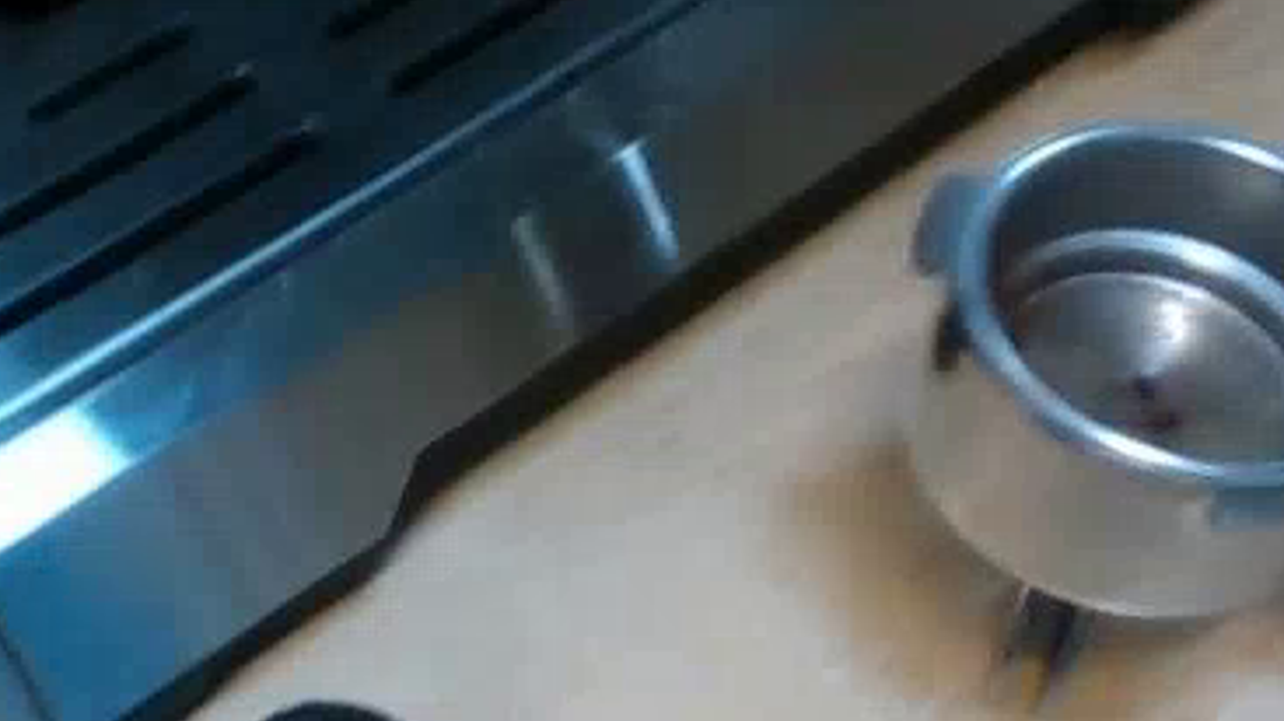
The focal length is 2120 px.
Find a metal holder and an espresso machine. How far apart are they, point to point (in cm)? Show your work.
Metal holder: pixel (1180, 358), depth ~ 28.3 cm
Espresso machine: pixel (40, 183), depth ~ 29.7 cm
Difference in the image plane ~ 15.7 cm
Depth difference = 29.7 - 28.3 = 1.4 cm
Distance = sqrt(difference in the image plane**2 + depth difference**2) = sqrt(15.7**2 + 1.4**2) = 15.8 cm
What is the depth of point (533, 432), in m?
0.340
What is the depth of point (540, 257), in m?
0.301
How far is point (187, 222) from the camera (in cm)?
29.5
